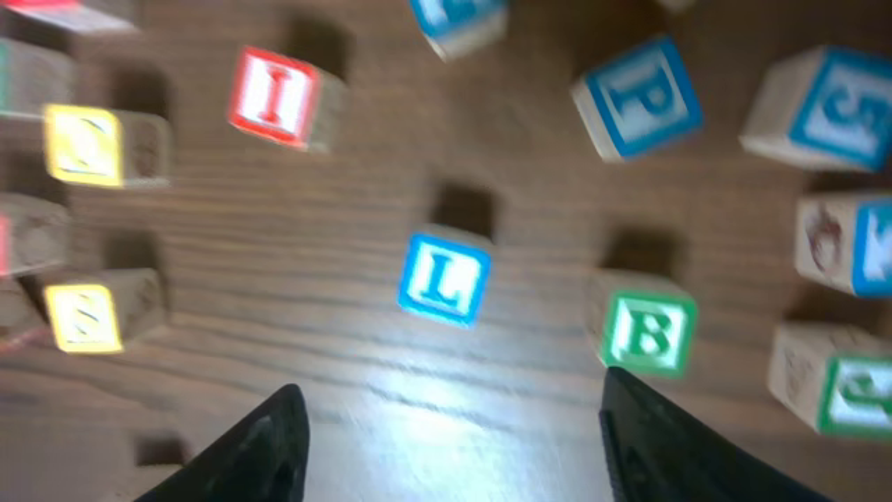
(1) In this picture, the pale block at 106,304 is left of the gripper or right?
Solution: Easy: left.
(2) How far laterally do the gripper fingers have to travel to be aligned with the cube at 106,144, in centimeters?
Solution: Estimate: 13.3 centimeters left.
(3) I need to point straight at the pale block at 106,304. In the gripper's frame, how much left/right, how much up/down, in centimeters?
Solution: Go 14.3 centimeters left and 2.9 centimeters down.
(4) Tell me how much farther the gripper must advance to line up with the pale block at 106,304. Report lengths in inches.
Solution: Around 3.6 inches forward.
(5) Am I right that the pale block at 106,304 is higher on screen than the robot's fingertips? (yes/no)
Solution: Yes.
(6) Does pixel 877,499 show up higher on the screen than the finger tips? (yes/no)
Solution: No.
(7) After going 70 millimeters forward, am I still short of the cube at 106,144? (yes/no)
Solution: Yes
